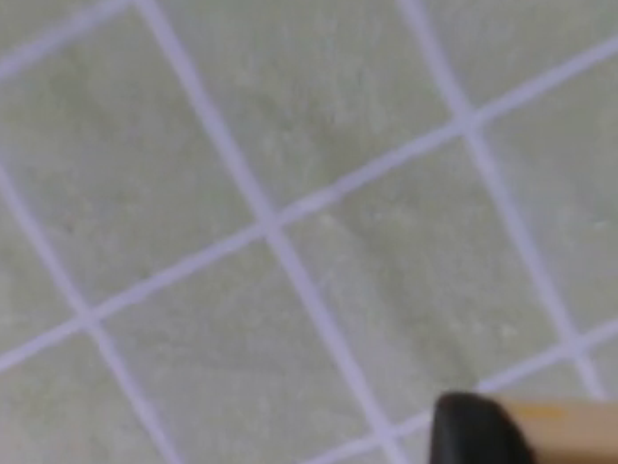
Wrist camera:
Question: What distance is the surface at column 562, row 301 from the camera at, in meters? Return JSON.
Answer: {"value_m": 0.213}

Question: Give me the depth of the surface at column 292, row 95. Use meters. Return JSON.
Answer: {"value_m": 0.198}

Question: the depth at the surface at column 171, row 125, in meters? Return JSON.
Answer: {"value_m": 0.199}

Question: Give me the range from the camera to the surface at column 157, row 276. Use meters. Return JSON.
Answer: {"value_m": 0.208}

Question: What's the camera's distance to the surface at column 162, row 70, in meters? Return JSON.
Answer: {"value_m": 0.195}

Question: depth from camera for the surface at column 379, row 104
Use meters. Return JSON.
Answer: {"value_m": 0.199}

Question: Can you tell if the surface at column 542, row 390 is more than 0.28 m away from the camera? Return JSON.
Answer: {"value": false}

